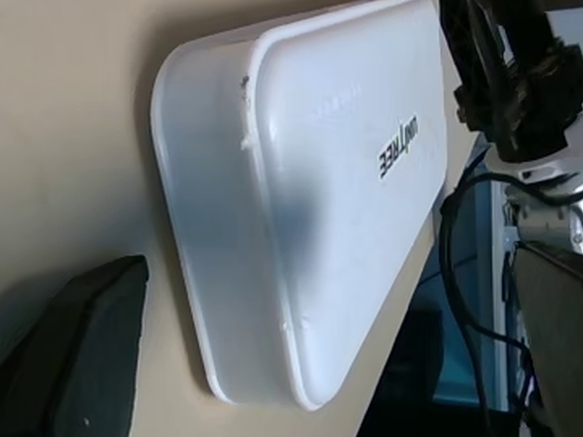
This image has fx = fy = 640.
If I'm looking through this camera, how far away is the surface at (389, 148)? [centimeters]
20 centimeters
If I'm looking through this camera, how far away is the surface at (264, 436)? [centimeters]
18 centimeters
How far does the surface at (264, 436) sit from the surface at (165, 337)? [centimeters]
7 centimeters
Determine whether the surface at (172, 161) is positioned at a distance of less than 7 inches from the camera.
yes
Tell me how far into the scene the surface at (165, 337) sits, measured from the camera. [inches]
5 inches
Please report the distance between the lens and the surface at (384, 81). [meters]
0.19 meters
